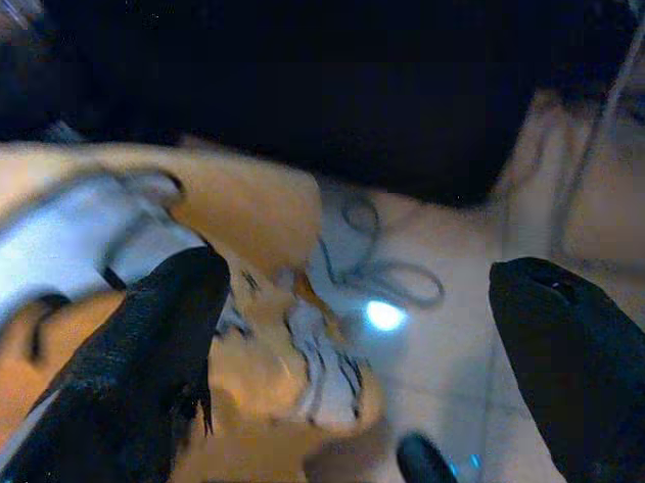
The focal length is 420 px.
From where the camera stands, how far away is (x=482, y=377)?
679mm

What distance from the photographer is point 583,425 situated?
68 millimetres

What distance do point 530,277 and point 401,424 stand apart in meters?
0.666

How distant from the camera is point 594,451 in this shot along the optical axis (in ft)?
0.214

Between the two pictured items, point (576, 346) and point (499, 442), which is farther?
point (499, 442)

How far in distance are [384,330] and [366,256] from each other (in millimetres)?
145

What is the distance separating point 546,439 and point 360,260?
723mm

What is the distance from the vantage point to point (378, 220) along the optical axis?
826 mm

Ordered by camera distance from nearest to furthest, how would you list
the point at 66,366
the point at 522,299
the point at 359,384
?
the point at 66,366, the point at 522,299, the point at 359,384

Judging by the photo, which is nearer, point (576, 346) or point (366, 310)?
point (576, 346)

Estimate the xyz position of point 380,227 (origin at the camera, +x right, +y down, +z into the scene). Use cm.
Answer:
(11.5, -2.8, 82.0)

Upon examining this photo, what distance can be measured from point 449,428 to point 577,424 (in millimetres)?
671

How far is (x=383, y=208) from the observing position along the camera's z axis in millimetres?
832

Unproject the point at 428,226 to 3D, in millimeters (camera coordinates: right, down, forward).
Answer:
(206, -30, 806)

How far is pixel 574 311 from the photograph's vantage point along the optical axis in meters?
0.070

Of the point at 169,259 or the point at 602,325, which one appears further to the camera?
the point at 169,259

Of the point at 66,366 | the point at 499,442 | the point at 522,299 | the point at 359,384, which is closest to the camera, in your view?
the point at 66,366

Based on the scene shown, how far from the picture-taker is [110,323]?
67mm

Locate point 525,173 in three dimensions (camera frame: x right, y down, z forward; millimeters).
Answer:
(394, -133, 801)

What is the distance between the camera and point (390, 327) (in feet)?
2.429

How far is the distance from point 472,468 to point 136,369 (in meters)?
0.718

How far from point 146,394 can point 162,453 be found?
0.012m

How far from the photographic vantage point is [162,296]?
7.3 centimetres
